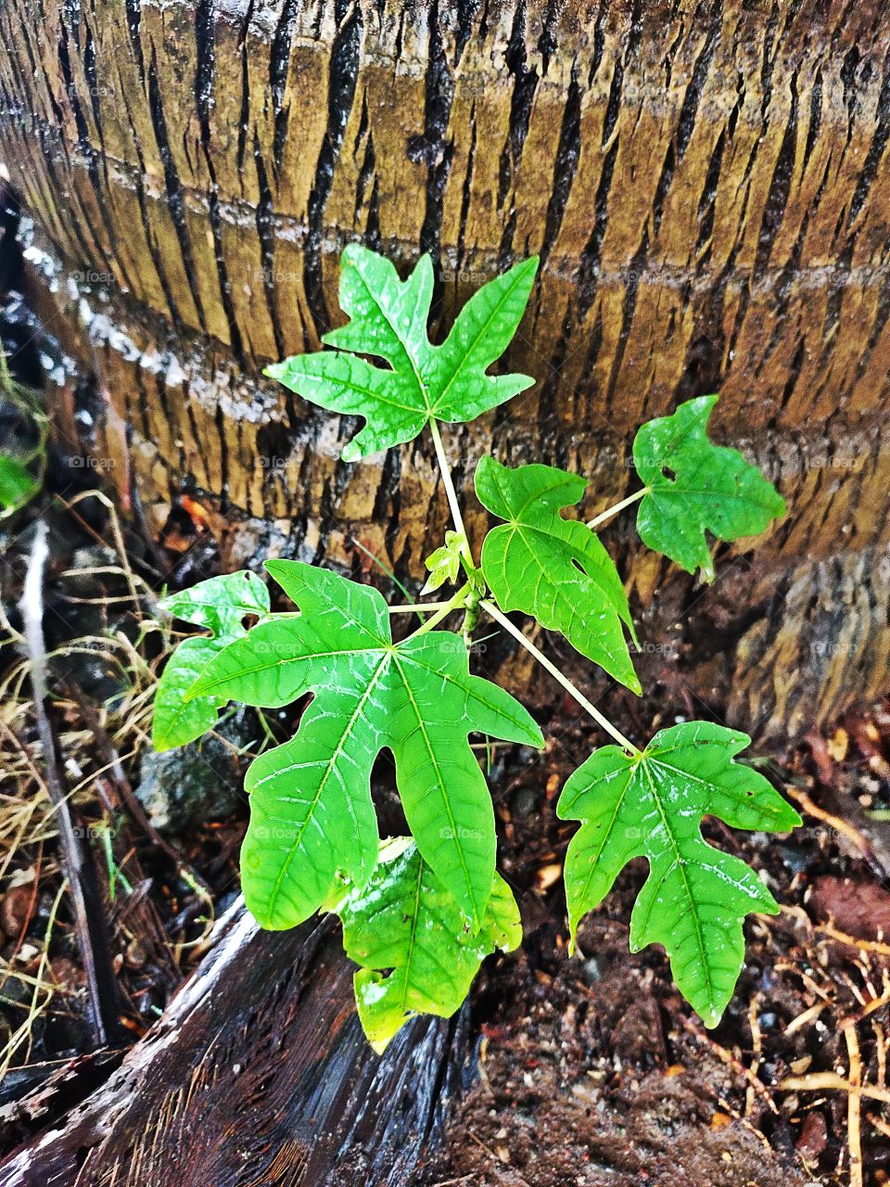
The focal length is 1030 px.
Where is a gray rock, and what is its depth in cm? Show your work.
Location: (197, 776)
Edge pixels: (148, 818), (258, 725)
Apparent span = √((258 − 148)² + (818 − 725)²) = 144 px
Real span ≈ 6.6 cm
Distance from the camera = focal length × real span ÷ apparent span = 1030 × 6.6 ÷ 144 = 47.2 cm
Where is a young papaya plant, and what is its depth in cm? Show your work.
Location: (445, 702)
Edge pixels: (422, 262), (504, 945)
Apparent span = √((504 − 422)² + (945 − 262)²) = 688 px
Real span ≈ 24.1 cm
Distance from the camera = focal length × real span ÷ apparent span = 1030 × 24.1 ÷ 688 = 36.1 cm
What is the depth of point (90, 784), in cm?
46.6
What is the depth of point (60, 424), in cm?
54.7
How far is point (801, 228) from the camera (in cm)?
38.1
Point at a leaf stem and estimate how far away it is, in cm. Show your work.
Location: (560, 677)
Edge pixels: (483, 598), (639, 757)
Apparent span = √((639 − 483)² + (757 − 598)²) = 223 px
Real span ≈ 7.8 cm
Distance from the camera = focal length × real span ÷ apparent span = 1030 × 7.8 ÷ 223 = 36.0 cm
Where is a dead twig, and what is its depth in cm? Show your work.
Location: (63, 810)
Edge pixels: (38, 526), (106, 1042)
Apparent span = √((106 − 38)² + (1042 − 526)²) = 520 px
Real span ≈ 22.0 cm
Distance from the camera = focal length × real span ÷ apparent span = 1030 × 22.0 ÷ 520 = 43.6 cm
